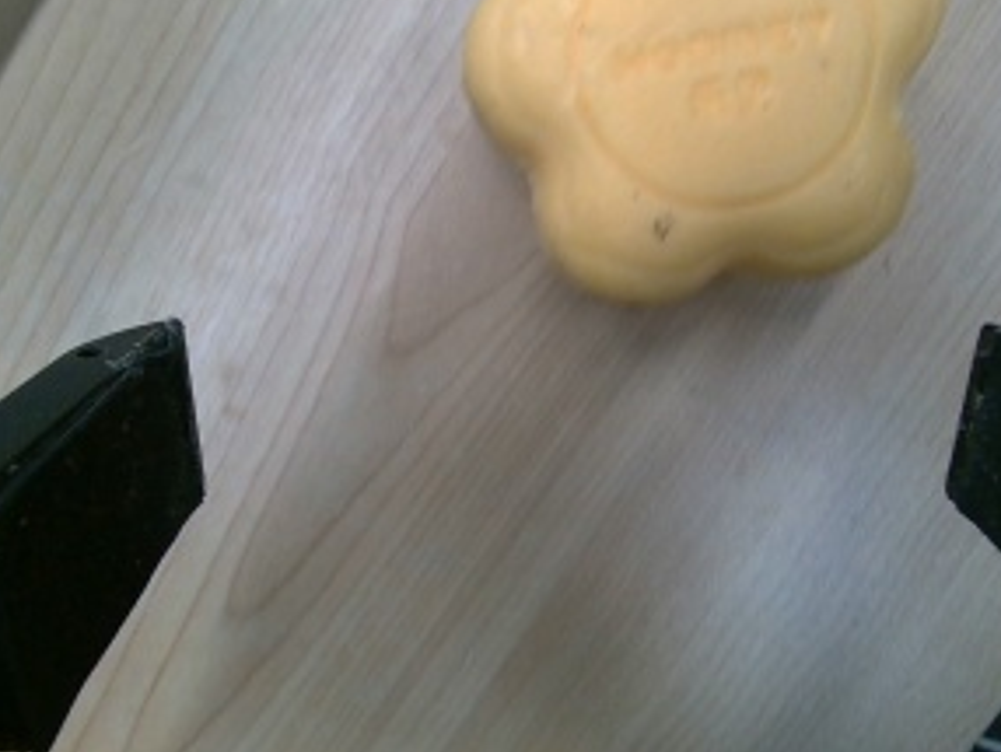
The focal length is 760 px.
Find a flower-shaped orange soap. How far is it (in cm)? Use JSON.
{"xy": [698, 50], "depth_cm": 9.2}
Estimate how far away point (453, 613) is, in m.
0.14
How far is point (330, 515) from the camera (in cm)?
13.8
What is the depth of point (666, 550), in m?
0.14
